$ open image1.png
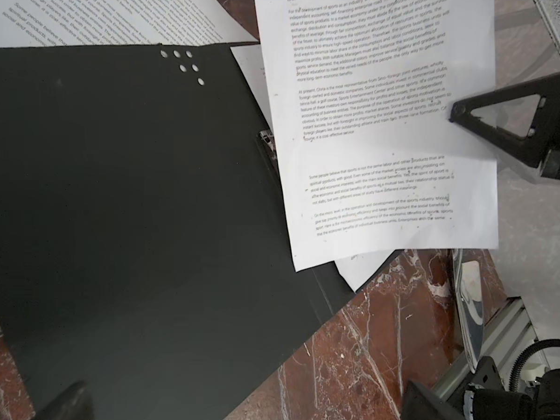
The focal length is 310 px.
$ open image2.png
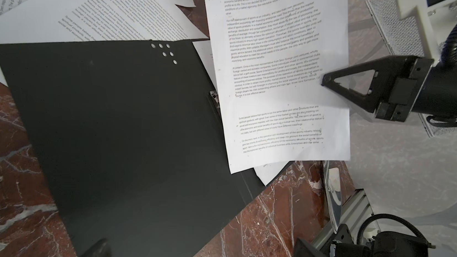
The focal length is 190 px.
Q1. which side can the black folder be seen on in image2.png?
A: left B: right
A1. A

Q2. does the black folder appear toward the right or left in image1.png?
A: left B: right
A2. A

